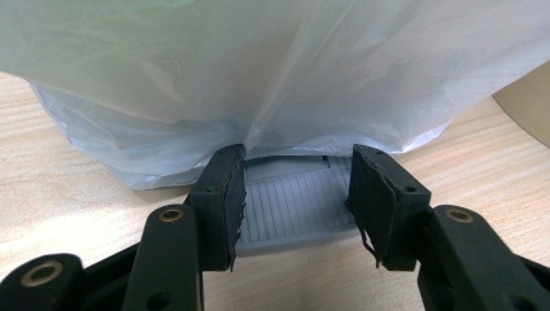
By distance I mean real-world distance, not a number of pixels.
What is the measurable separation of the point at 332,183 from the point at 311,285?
3.9 cm

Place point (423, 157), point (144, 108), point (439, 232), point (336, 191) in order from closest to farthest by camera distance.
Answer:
point (439, 232) < point (144, 108) < point (336, 191) < point (423, 157)

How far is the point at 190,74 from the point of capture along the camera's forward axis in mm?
76

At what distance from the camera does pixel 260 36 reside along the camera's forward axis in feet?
0.226

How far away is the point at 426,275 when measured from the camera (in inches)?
2.64

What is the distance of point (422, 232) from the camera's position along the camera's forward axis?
6.9 centimetres

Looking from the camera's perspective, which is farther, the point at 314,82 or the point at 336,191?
the point at 336,191

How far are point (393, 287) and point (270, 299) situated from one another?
45 mm

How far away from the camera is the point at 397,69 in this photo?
8.3 centimetres

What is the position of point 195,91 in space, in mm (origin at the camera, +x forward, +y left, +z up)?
(81, 23, 19)

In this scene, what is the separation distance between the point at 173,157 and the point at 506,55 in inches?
4.38

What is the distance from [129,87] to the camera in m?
0.076

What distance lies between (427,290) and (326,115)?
0.194ft

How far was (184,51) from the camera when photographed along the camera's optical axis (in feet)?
0.230

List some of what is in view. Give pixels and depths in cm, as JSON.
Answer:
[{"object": "grey ribbed pedal", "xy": [292, 210], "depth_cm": 10.2}, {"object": "white bag", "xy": [273, 71], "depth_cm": 7.8}]

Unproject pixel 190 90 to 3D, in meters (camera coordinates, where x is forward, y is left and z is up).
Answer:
(0.081, 0.024, 0.019)

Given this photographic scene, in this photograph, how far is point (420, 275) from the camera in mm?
69

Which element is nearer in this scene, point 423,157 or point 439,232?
point 439,232
